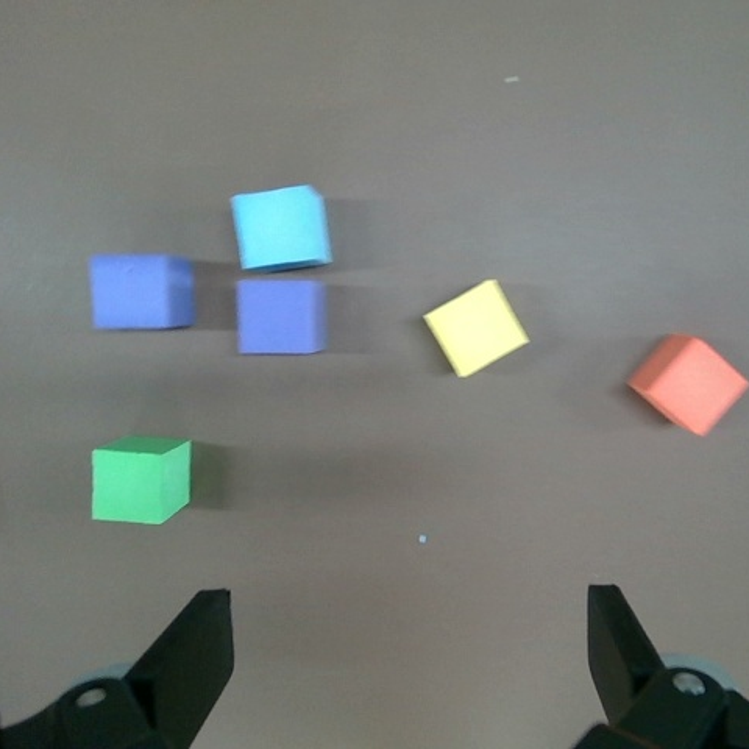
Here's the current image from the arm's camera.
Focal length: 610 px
The purple block seen at x=281, y=312 doesn't move. Which direction in the frame, up or down, does the green block seen at x=139, y=472 have to travel to reach it?
=> up
To get to the green block seen at x=139, y=472 in this view, which way must the pink block seen at x=687, y=381 slide, left or right?
=> left
To drag the green block seen at x=139, y=472 across to the blue block seen at x=142, y=292, does it go up or down in the image?
=> up
Are the robot's fingers to the right of the blue block seen at x=142, y=292? Answer yes or no.
=> yes
To bring the purple block seen at x=281, y=312 to the blue block seen at x=142, y=292, is the motion to the right or to the left in the image?
=> left
Does a 0.1 m forward stroke of the gripper leave the fingertips short of the pink block seen at x=687, y=381? Answer yes or no.
=> yes
